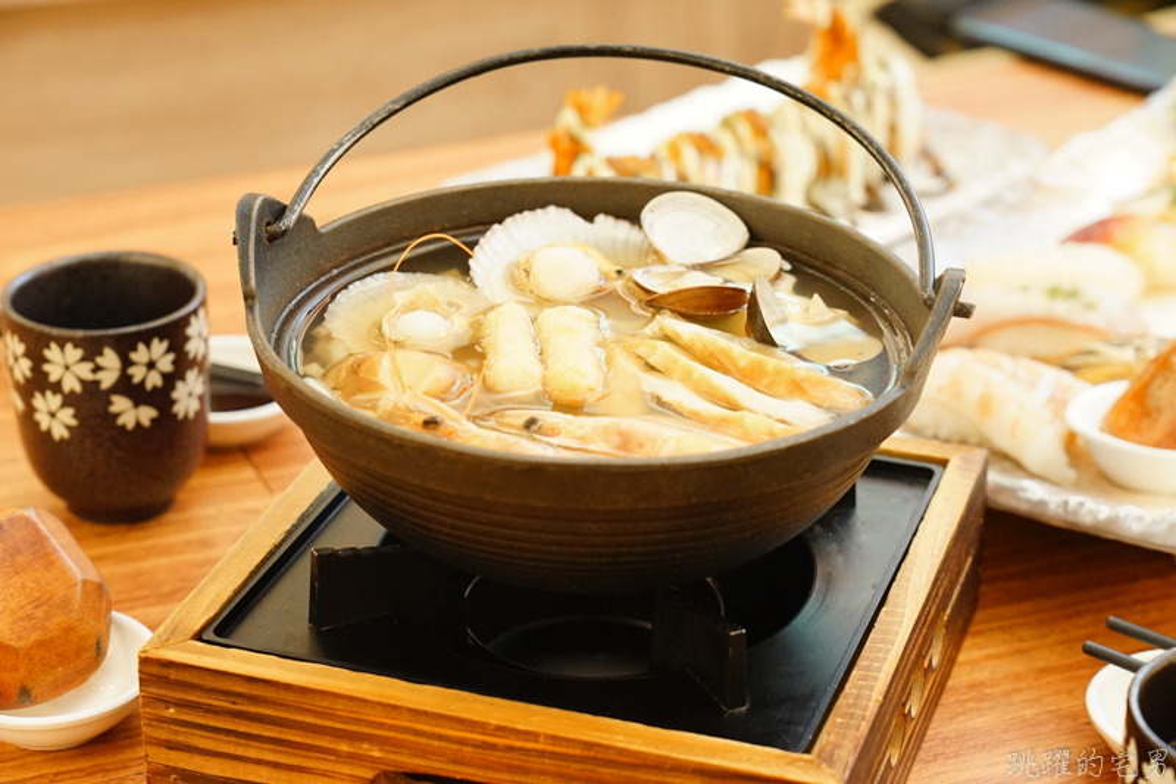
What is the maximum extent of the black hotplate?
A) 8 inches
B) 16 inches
A
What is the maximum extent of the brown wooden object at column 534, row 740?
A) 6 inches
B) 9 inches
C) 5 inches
B
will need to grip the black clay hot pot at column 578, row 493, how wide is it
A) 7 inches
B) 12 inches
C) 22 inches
A
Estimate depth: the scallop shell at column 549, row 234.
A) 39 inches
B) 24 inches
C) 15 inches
B
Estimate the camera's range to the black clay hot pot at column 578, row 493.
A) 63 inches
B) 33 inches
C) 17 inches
C
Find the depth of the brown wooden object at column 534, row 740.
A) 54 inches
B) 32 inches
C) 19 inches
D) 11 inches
C
